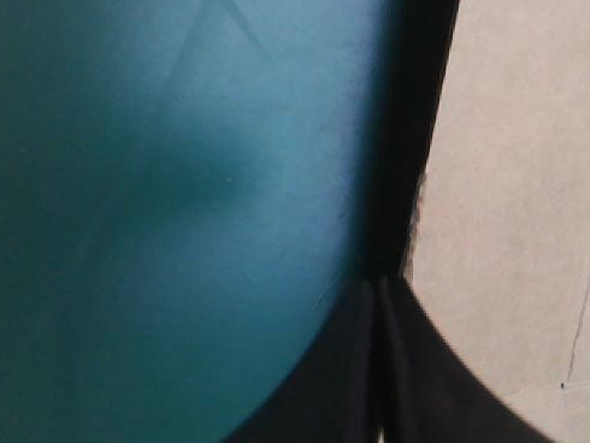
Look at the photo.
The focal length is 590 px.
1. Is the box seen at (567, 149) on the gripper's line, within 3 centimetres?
No
